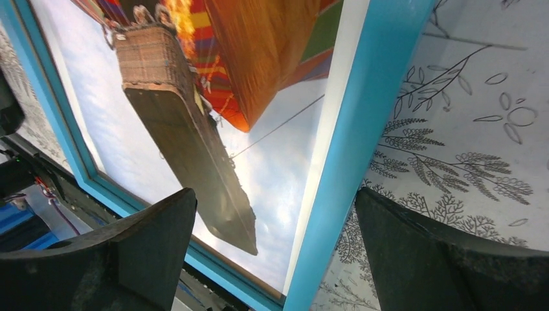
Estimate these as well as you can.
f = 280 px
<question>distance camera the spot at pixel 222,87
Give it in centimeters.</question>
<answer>about 17.4 centimeters</answer>
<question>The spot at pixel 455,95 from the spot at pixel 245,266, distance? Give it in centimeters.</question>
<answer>about 23.7 centimeters</answer>
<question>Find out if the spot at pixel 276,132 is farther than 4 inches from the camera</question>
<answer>yes</answer>
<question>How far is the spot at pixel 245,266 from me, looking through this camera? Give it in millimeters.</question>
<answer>about 279 millimeters</answer>
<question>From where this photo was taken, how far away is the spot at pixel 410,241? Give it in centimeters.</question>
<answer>about 8.9 centimeters</answer>
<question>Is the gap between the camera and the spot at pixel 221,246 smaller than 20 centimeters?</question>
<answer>no</answer>
